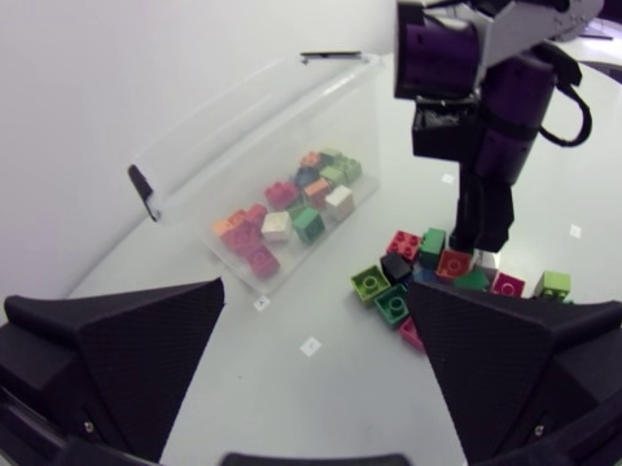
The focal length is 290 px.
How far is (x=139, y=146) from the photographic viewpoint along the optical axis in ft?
1.641

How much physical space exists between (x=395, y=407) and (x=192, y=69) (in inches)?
25.72

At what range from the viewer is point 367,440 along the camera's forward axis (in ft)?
0.680

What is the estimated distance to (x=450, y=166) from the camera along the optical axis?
0.386 metres

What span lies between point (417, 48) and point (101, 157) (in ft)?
1.862

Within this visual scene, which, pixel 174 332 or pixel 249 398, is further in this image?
pixel 249 398

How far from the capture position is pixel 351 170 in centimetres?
34.0

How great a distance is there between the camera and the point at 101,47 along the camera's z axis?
1.177ft

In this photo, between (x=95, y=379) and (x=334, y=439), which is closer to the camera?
(x=95, y=379)

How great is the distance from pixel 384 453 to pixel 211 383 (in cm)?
19.4

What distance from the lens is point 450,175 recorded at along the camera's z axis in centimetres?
37.5

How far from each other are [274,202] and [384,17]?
0.902 metres

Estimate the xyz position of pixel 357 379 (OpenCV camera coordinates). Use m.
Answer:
(0.042, 0.138, 0.249)

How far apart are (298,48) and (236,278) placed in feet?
1.964

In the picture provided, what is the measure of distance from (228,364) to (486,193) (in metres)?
0.304

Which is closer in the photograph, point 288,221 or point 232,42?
point 288,221

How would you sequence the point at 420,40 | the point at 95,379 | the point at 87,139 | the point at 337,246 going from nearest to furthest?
the point at 95,379 → the point at 420,40 → the point at 337,246 → the point at 87,139

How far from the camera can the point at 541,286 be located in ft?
0.714

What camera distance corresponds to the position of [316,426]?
0.749 ft

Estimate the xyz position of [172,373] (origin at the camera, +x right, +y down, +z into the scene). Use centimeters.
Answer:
(-4.0, 4.2, 7.2)

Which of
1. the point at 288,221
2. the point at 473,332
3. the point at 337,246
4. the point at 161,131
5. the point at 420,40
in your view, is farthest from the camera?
the point at 161,131

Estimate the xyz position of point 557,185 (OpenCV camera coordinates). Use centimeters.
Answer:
(34.1, -5.8, 29.7)

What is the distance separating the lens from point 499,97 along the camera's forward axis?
15.0cm
